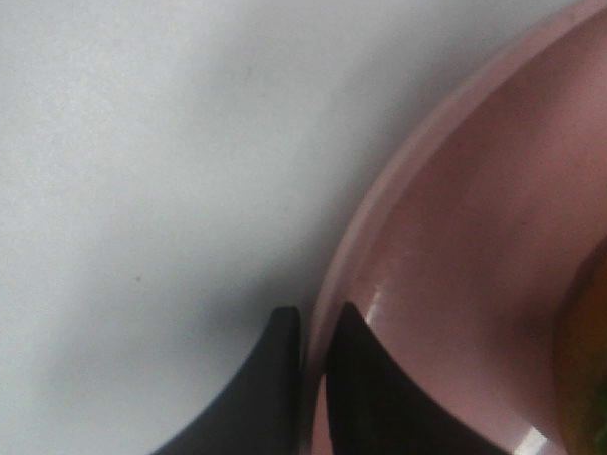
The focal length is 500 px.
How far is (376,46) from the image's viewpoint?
0.368 feet

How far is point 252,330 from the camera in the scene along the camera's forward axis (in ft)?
0.420

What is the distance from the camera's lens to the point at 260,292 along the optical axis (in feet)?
0.411

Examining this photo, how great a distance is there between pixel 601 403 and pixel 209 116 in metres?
0.118

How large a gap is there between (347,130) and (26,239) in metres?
0.077

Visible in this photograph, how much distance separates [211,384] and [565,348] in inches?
3.72

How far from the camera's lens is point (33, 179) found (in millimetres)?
111

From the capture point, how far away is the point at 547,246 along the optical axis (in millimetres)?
130

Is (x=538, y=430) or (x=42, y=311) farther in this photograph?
(x=538, y=430)

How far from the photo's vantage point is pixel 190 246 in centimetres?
12.0

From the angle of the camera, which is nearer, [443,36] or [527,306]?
[443,36]

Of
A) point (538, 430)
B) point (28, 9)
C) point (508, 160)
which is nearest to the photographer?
point (28, 9)

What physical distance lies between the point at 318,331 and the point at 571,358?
0.072 meters

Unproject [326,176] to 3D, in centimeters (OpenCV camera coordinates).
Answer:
(0.6, -1.2, 11.9)

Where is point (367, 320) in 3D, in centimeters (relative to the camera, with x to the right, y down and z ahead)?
(1.7, 2.4, 13.0)

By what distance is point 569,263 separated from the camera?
132 mm

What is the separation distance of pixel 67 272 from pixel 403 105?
0.087 meters

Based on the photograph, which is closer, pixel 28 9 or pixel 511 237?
pixel 28 9

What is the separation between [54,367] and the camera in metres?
0.124

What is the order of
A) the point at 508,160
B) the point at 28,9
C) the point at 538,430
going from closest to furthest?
the point at 28,9
the point at 508,160
the point at 538,430

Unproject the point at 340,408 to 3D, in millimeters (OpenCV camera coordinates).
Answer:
(6, 31, 88)

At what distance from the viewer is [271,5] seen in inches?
4.22
